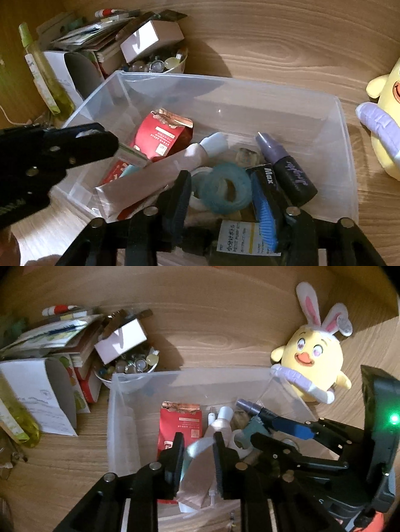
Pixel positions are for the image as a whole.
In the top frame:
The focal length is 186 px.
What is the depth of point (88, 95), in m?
0.233
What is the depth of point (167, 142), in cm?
18.5
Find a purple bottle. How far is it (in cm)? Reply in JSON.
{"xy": [286, 168], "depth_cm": 15.4}
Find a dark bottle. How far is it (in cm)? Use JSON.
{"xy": [247, 246], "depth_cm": 10.1}
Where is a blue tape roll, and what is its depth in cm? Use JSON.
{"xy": [225, 188], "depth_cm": 13.1}
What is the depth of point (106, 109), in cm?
19.4
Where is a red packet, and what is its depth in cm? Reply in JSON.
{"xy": [161, 137], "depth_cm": 18.8}
